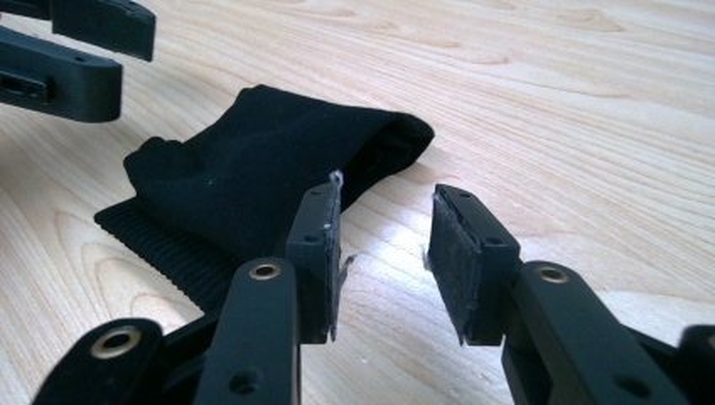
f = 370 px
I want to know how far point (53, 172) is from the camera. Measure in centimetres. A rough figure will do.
Roughly 20 cm.

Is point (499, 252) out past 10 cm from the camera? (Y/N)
N

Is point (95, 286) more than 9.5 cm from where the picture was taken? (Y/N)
Y

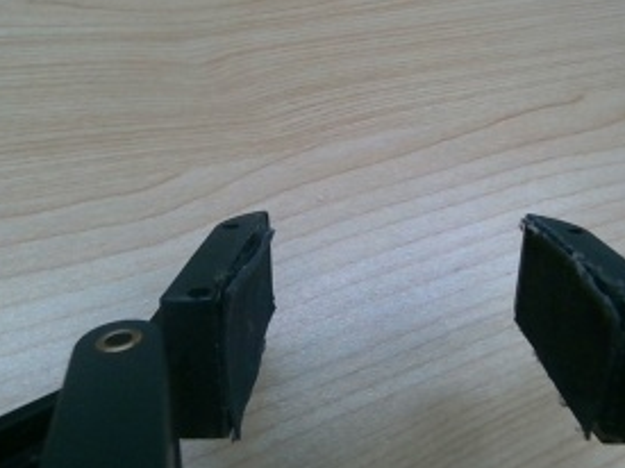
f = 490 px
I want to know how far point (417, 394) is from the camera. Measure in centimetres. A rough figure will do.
Roughly 11 cm.

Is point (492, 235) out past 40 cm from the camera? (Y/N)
N

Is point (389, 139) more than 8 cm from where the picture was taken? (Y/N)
Y

